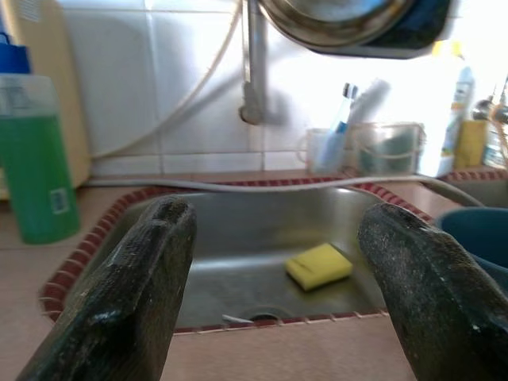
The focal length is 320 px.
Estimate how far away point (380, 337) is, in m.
0.211
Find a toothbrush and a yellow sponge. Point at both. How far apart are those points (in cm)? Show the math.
Toothbrush: pixel (330, 159), depth ~ 56.3 cm
Yellow sponge: pixel (320, 265), depth ~ 53.0 cm
Offset in the image plane ~ 18.2 cm
Depth offset = 56.3 - 53.0 = 3.3 cm
Total distance = sqrt(offset in the image plane**2 + depth offset**2) = sqrt(18.2**2 + 3.3**2) = 18.5 cm
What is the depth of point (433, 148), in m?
0.549
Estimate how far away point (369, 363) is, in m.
0.192
